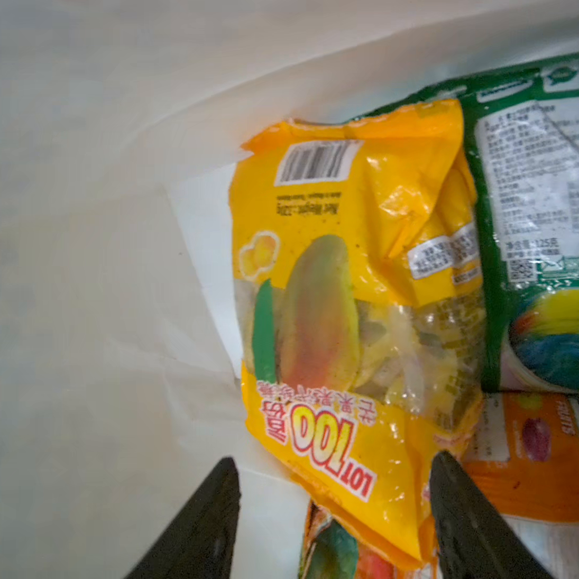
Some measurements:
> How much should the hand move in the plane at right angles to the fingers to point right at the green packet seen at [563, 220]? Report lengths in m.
Right 0.092 meters / up 0.039 meters
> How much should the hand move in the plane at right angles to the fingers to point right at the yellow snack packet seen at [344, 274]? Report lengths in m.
Right 0.005 meters / up 0.020 meters
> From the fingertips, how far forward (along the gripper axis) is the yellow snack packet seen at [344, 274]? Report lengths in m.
0.064 meters
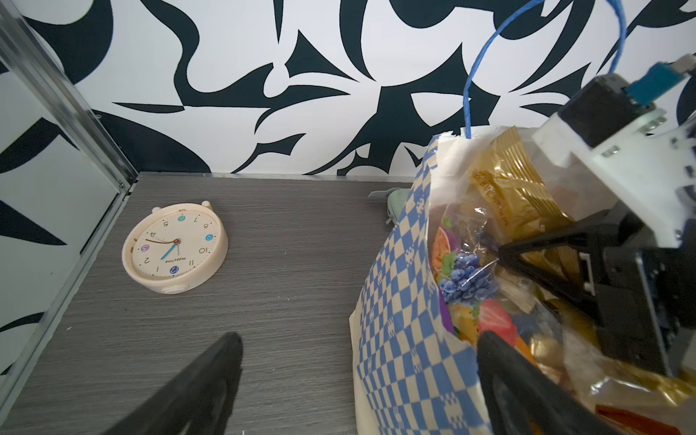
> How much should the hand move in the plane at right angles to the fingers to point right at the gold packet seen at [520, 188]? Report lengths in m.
Right 0.118 meters / up 0.021 meters
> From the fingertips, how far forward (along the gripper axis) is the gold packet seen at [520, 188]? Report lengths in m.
0.098 meters
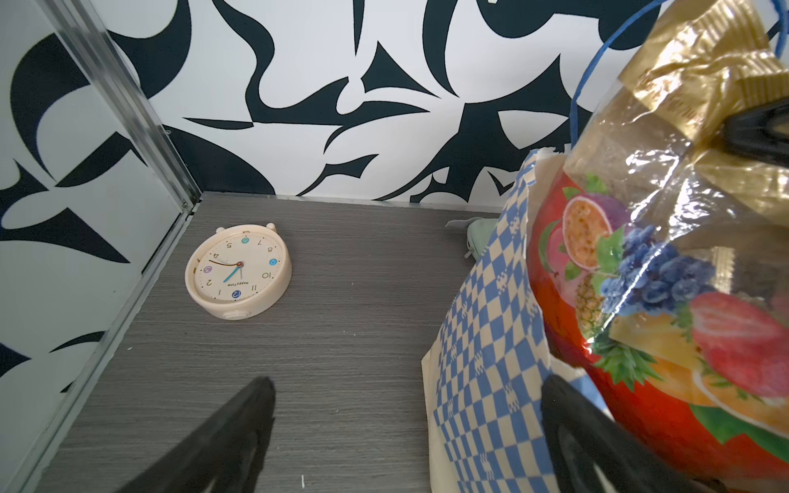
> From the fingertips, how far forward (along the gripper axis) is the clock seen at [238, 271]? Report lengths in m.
0.256 meters
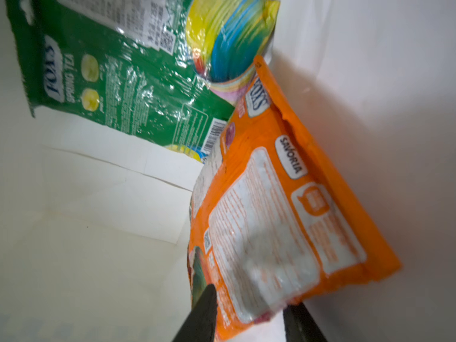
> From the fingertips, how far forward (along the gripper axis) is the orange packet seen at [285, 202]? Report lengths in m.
0.008 meters
